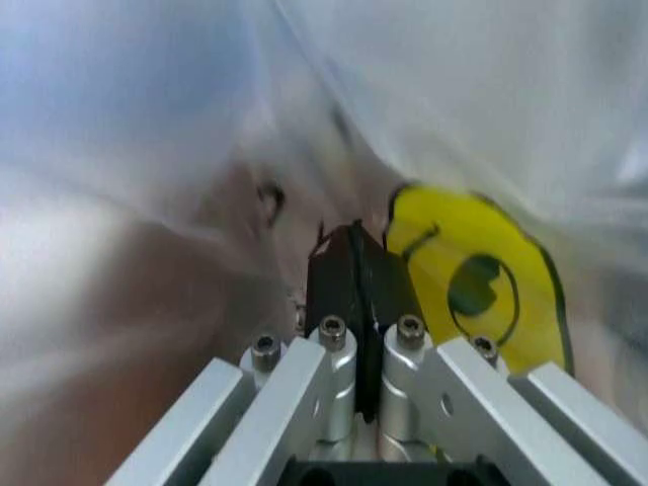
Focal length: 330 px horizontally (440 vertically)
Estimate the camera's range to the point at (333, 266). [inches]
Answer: 4.8 in or so.
